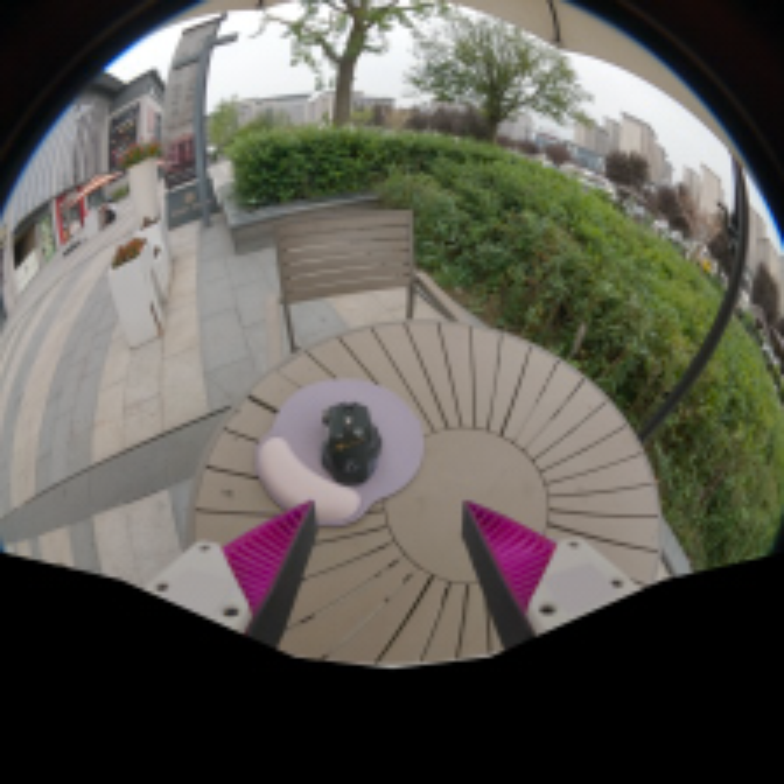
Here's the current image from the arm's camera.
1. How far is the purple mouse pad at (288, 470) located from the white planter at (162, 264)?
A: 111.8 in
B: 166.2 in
A
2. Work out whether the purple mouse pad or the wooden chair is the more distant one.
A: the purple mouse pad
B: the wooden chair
B
